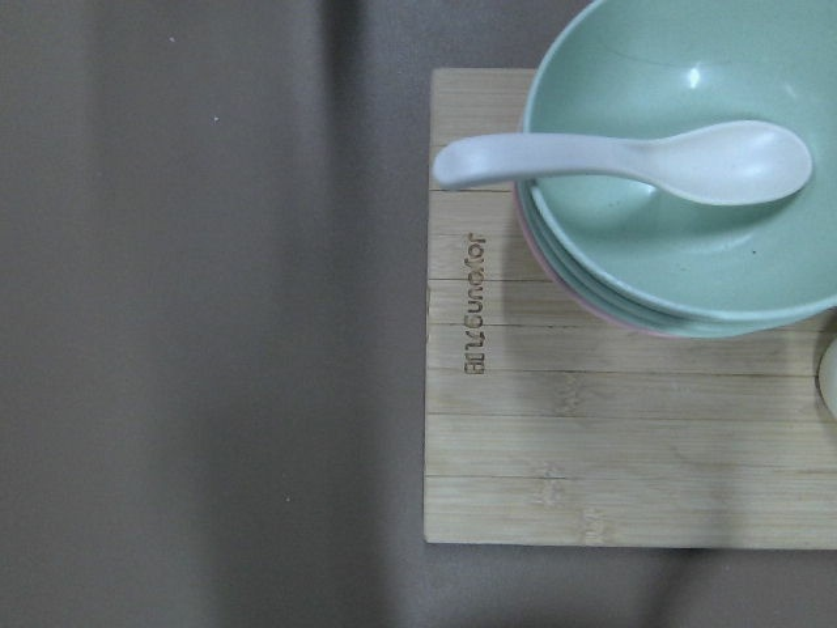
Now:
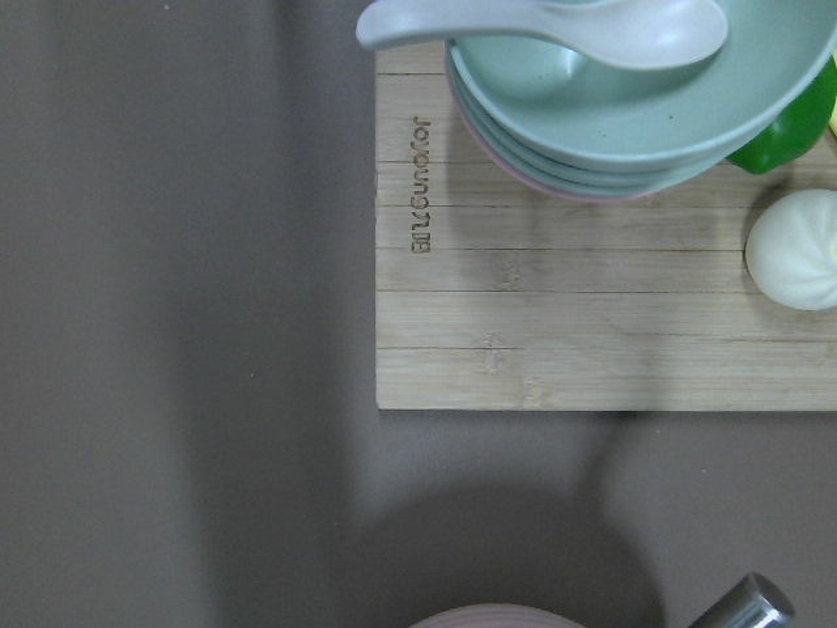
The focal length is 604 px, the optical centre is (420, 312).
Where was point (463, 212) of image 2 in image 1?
[519, 332]
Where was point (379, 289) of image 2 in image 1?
[430, 412]
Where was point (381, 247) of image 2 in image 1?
[432, 368]
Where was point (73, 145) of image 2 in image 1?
[113, 256]
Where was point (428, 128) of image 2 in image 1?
[483, 246]
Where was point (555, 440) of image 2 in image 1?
[617, 578]
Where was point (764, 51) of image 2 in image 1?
out of view
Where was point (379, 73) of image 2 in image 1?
[434, 190]
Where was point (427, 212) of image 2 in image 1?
[481, 331]
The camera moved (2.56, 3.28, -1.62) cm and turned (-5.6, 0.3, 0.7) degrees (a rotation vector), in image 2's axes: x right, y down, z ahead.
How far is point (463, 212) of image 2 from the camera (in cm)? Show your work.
Match in image 1: (519, 332)
Lens distortion: small
Without the rotation = (519, 332) rotated by (5.6, -0.3, -0.7) degrees = (516, 272)
Parallax in y = 272 - 212 = 60 px
Pixels from centre = 272 - 312 = -40 px
Depth = (focal length * move down - pixels from centre * move ahead) / parallax = (604 * 3.28 - (-40) * (-1.62)) / 60 = (1981.12 - 64.8) / 60 = 1916.32 / 60 = 31.9 cm
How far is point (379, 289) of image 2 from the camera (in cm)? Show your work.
Match in image 1: (430, 412)
Lens distortion: small
Without the rotation = (430, 412) rotated by (5.6, -0.3, -0.7) degrees = (428, 352)
Parallax in y = 352 - 289 = 63 px
Pixels from centre = 352 - 312 = 40 px
Depth = (focal length * move down - pixels from centre * move ahead) / parallax = (604 * 3.28 - 40 * (-1.62)) / 63 = (1981.12 - (-64.8)) / 63 = 2045.92 / 63 = 32.5 cm
